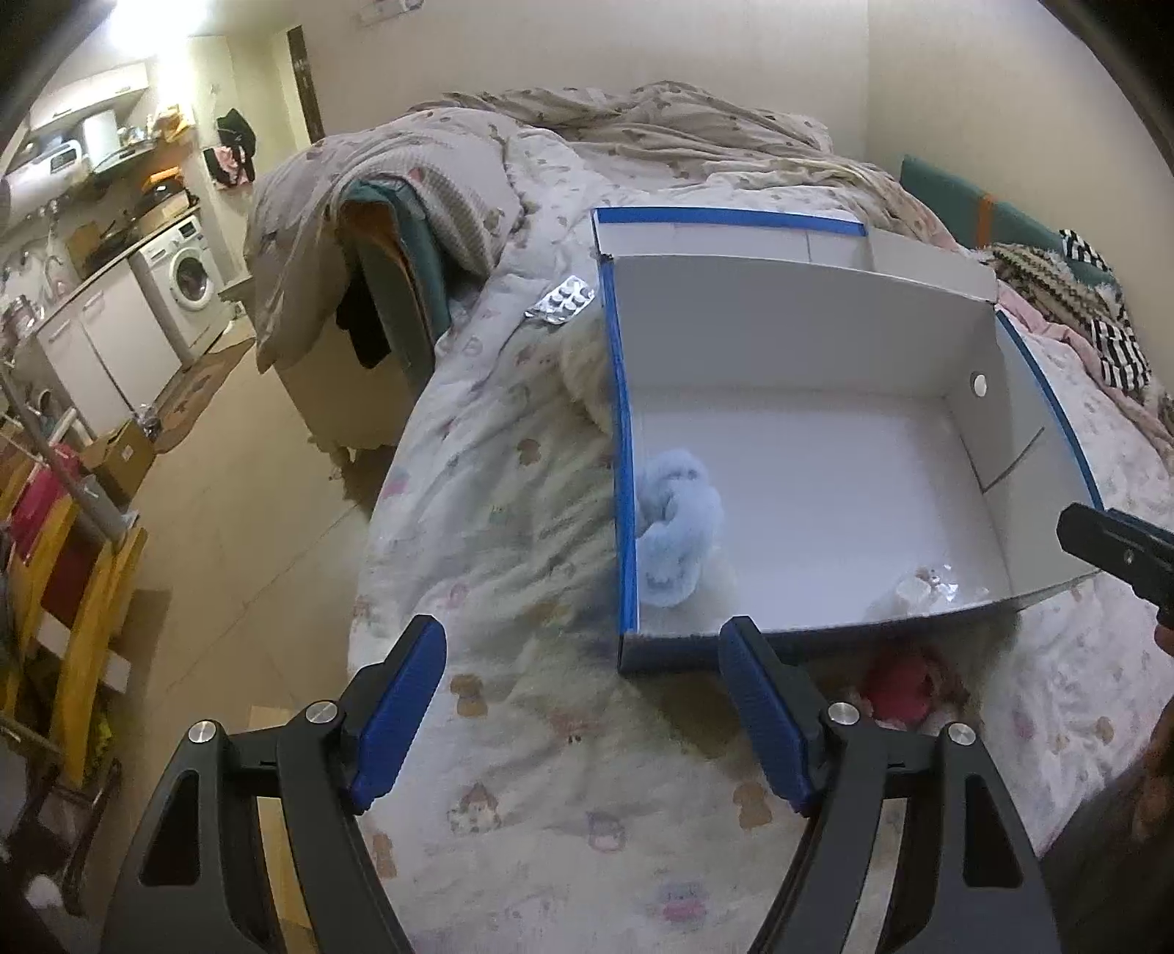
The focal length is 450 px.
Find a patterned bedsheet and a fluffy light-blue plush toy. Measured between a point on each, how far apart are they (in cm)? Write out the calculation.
Patterned bedsheet: pixel (564, 806), depth ≈ 20.2 cm
Fluffy light-blue plush toy: pixel (679, 508), depth ≈ 21.1 cm
Difference across the image ≈ 16.9 cm
Depth difference = 21.1 - 20.2 = 0.9 cm
Total distance = √(difference across the image² + depth difference²) = √(16.9² + 0.9²) = 16.9 cm
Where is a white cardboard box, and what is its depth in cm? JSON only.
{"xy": [813, 356], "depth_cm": 31.2}
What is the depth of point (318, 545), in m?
0.933
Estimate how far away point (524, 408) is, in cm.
39.3
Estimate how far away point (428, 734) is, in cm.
22.5
